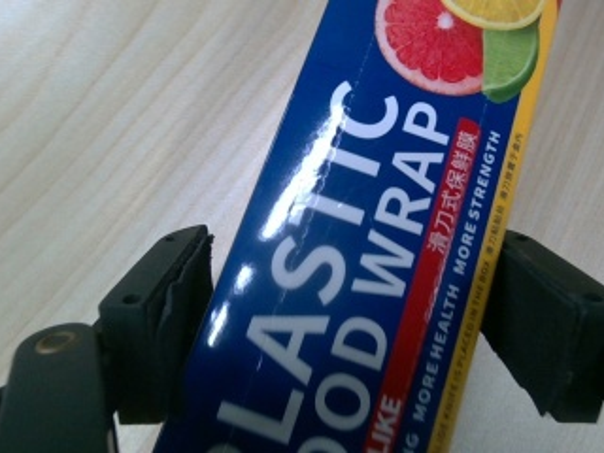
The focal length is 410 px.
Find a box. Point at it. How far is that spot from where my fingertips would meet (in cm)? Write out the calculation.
Where the fingertips would meet: at (337, 253), depth ~ 11.4 cm
Box: at (327, 363), depth ~ 7.1 cm
Forward = object depth - fingertip depth = 7.1 - 11.4 = -4.3 cm
Right of the fingertips ~ -0.5 cm
Down from the fingertips ~ 1.6 cm
Total distance = sqrt(forward**2 + right**2 + down**2) = sqrt((-4.3)**2 + (-0.5)**2 + 1.6**2) = 4.6 cm
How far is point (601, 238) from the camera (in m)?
0.14
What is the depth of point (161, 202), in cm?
13.4
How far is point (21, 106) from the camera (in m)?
0.14
